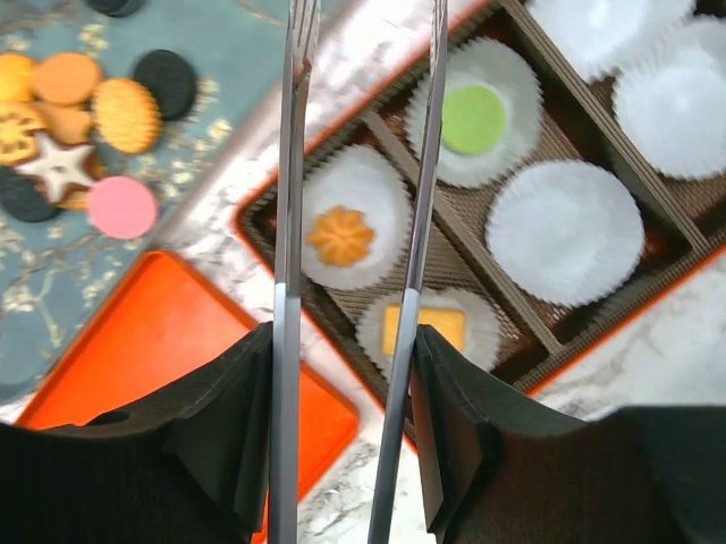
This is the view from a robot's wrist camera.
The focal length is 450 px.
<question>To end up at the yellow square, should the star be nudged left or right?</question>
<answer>right</answer>
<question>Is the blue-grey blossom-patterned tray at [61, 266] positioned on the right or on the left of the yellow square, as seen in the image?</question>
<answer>left</answer>
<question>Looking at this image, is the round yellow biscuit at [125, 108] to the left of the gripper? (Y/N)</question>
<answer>Y</answer>
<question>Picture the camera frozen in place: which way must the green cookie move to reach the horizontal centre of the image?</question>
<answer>left</answer>
